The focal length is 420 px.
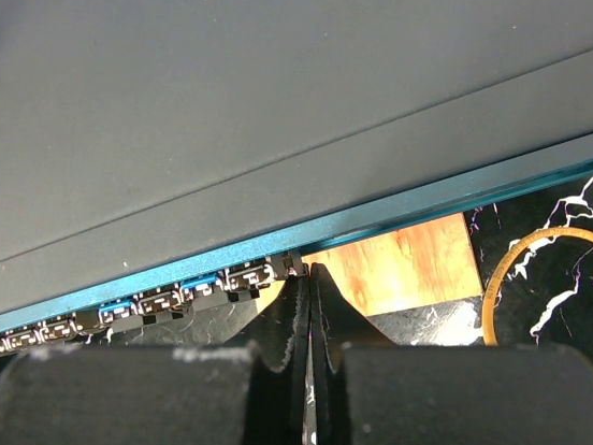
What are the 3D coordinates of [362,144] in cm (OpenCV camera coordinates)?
(1.5, -1.8, 9.4)

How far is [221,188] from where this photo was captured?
0.347 ft

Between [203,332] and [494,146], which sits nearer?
[494,146]

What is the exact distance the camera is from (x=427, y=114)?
3.51 inches

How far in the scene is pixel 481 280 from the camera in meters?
0.363

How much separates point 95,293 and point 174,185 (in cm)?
3.8

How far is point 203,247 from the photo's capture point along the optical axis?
106 mm

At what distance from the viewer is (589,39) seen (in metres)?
0.079

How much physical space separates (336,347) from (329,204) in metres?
0.033

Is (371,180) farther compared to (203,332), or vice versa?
(203,332)

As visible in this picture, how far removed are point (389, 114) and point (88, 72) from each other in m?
0.093

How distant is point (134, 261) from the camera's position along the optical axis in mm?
114

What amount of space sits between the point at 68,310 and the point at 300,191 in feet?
0.251

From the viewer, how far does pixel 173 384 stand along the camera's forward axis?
0.110 ft

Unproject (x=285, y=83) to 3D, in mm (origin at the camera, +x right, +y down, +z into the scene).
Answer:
(-3, -34, 102)

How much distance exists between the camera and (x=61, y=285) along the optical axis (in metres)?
0.122

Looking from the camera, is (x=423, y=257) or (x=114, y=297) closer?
(x=114, y=297)

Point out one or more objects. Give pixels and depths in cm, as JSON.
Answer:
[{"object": "plug", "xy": [292, 267], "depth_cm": 11.9}]
